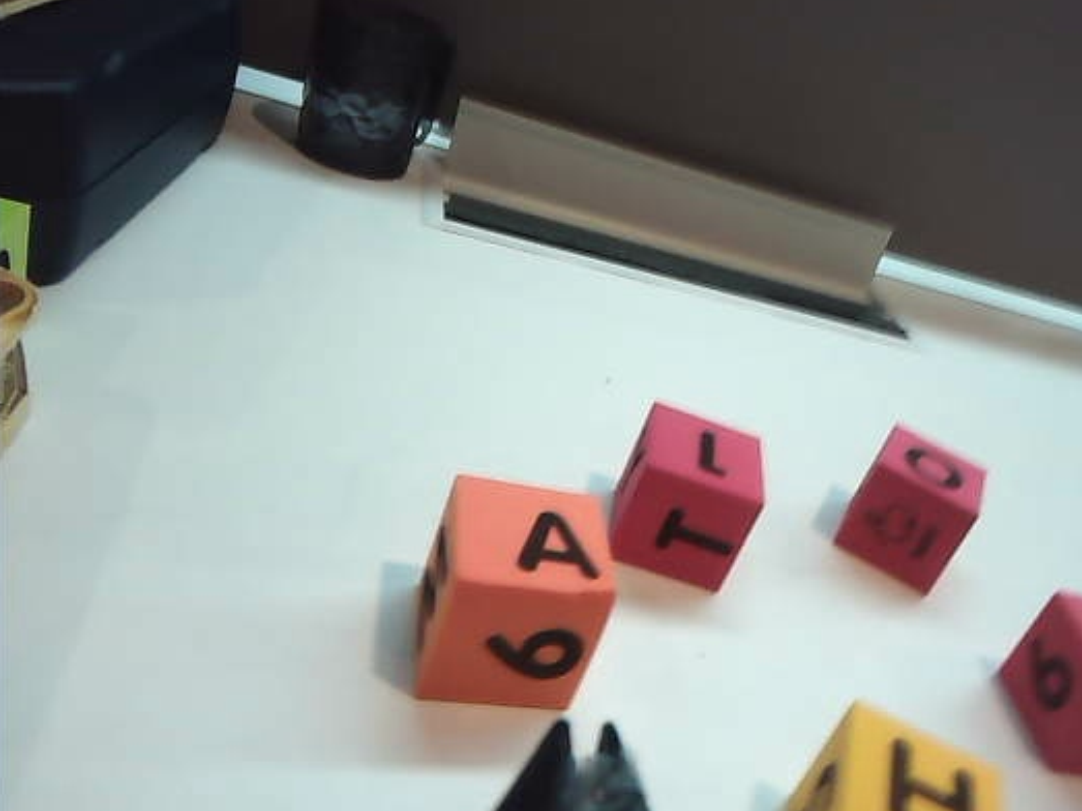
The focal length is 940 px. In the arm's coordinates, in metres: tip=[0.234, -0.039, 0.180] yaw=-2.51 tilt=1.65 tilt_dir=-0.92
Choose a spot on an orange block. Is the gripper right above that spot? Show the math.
Orange block: at (512, 590)
Spot straight below the gripper: below the image
Error right in the image: about -0.008 m
Error up in the image: about 0.157 m
Image right, in the arm's axes = (cos(yaw), sin(yaw)) = (cos(-2.51), sin(-2.51)) = (-0.807, -0.590)
Image up, in the arm's axes = (-sin(yaw), cos(yaw)) = (0.590, -0.807)
Move = error right * image right + error up * image up = -0.008 * (-0.807, -0.590) + 0.157 * (0.590, -0.807) = (0.099, -0.122) m
New position = tip + move = (0.234, -0.039) + (0.099, -0.122) = (0.333, -0.161) m
Length of the move = sqrt(0.099^2 + (-0.122)^2) = 0.157 m
Lined up (within 0.02 m)? 0.157 >= 0.02, so no
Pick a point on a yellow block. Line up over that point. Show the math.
Yellow block: at (898, 801)
Spot straight below the gripper: below the image
Error right in the image: about 0.110 m
Error up in the image: about 0.119 m
Image right, in the arm's axes = (cos(yaw), sin(yaw)) = (cos(-2.51), sin(-2.51)) = (-0.807, -0.590)
Image up, in the arm's axes = (-sin(yaw), cos(yaw)) = (0.590, -0.807)
Move = error right * image right + error up * image up = 0.110 * (-0.807, -0.590) + 0.119 * (0.590, -0.807) = (-0.019, -0.161) m
New position = tip + move = (0.234, -0.039) + (-0.019, -0.161) = (0.215, -0.200) m
Length of the move = sqrt((-0.019)^2 + (-0.161)^2) = 0.162 m
Lined up to begin with (within 0.02 m)? 0.162 >= 0.02, so no
